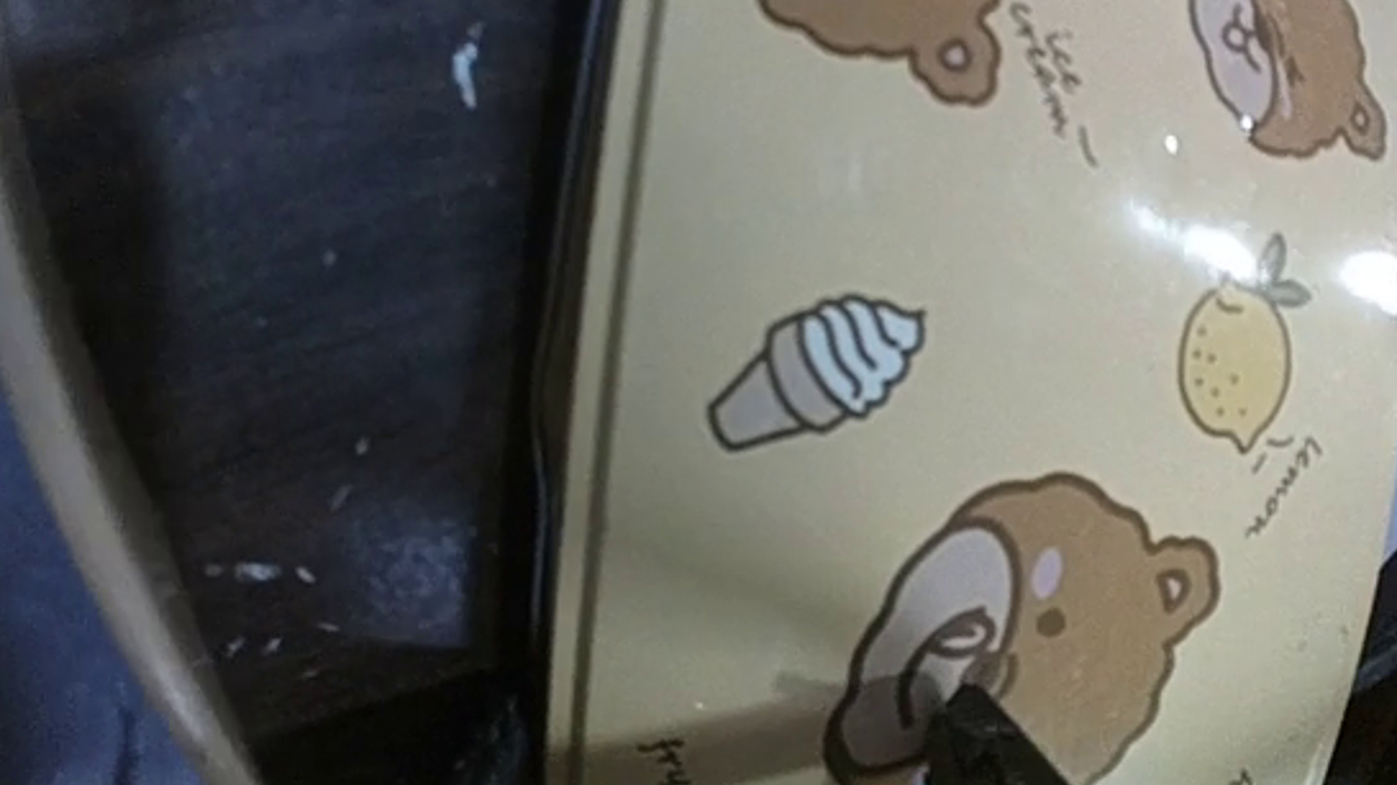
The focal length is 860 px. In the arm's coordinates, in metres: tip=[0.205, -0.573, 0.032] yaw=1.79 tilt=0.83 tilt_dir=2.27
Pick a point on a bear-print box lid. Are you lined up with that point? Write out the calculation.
Bear-print box lid: at (995, 283)
Spot straight below the gripper: (733, 732)
Gap right in the image ≈ 0.020 m
Gap up in the image ≈ 0.054 m
Image right, in the arm's axes = (cos(yaw), sin(yaw)) = (cos(1.79), sin(1.79)) = (-0.217, 0.976)
Image up, in the arm's axes = (-sin(yaw), cos(yaw)) = (-0.976, -0.217)
Move = gap right · image right + gap up · image up = 0.020 · (-0.217, 0.976) + 0.054 · (-0.976, -0.217) = (-0.057, 0.008) m
Target = tip + move = (0.205, -0.573) + (-0.057, 0.008) = (0.148, -0.565) m
Length of the move = √((-0.057)² + 0.008²) = 0.058 m
Lined up (within 0.02 m)? 0.058 ≥ 0.02, so no
